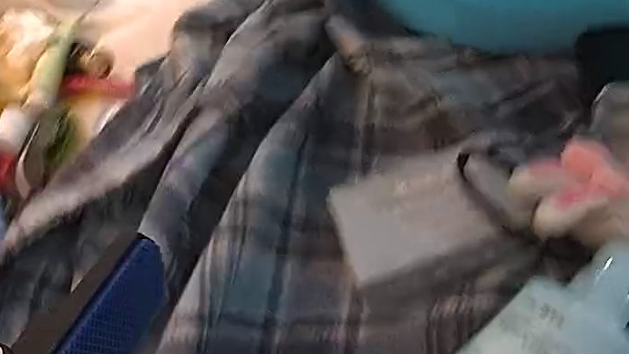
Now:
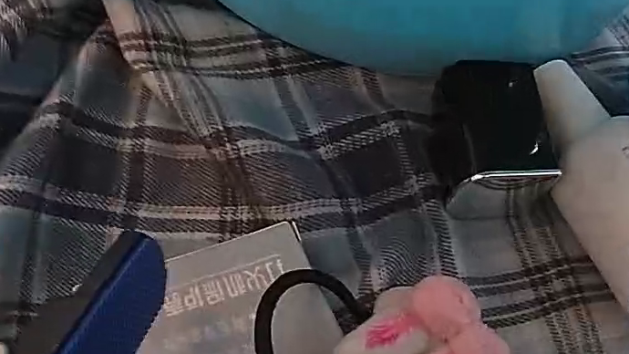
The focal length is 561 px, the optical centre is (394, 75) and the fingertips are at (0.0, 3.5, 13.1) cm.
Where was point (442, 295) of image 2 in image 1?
[579, 149]
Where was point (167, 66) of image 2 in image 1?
[385, 68]
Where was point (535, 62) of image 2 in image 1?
out of view
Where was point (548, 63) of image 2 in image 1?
out of view
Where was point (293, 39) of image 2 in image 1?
[472, 42]
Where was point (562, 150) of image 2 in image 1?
out of view
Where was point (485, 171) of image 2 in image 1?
[609, 86]
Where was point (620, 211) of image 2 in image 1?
out of view
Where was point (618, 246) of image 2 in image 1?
out of view
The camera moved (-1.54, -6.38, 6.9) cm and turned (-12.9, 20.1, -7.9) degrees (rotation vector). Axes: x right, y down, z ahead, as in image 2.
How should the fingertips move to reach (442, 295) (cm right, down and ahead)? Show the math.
Same point in image 1: (579, 149)
Lens distortion: noticeable, but triangulation still works here
Without the rotation = (579, 149) rotated by (12.9, -20.1, 7.9) degrees = (373, 31)
Shift in y = 31 - 295 = -264 px
Pixels from centre = 31 - 75 = -44 px
Depth = (focal length * move down - pixels from centre * move ahead) / shift = (561 * (-6.38) - (-44) * 6.9) / (-264) = (-3579.18 - (-303.6)) / (-264) = -3275.58 / (-264) = 12.4 cm
Right of the camera: about 1.1 cm
Down from the camera: about 5.2 cm
From the fingertips = (right, down, depth) - fingertips = (1.1, 5.2, 12.4) - (0.0, 3.5, 13.1) = (1.1, 1.7, -0.7) cm
Between the fingers? maybe
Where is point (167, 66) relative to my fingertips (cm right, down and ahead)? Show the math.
Same point in image 1: (385, 68)
Lens distortion: noticeable, but triangulation still works here
Without the rotation = (385, 68) rotated by (12.9, -20.1, 7.9) degrees = (185, -83)
Shift in y = -83 - 66 = -149 px
Pixels from centre = -83 - 75 = -158 px
Depth = (focal length * move down - pixels from centre * move ahead) / shift = (561 * (-6.38) - (-158) * 6.9) / (-149) = (-3579.18 - (-1090.2)) / (-149) = -2488.98 / (-149) = 16.7 cm
Right of the camera: about -7.2 cm
Down from the camera: about -0.3 cm
From the fingertips = (right, down, depth) - fingertips = (-7.2, -0.3, 16.7) - (0.0, 3.5, 13.1) = (-7.2, -3.8, 3.6) cm
Between the fingers? no
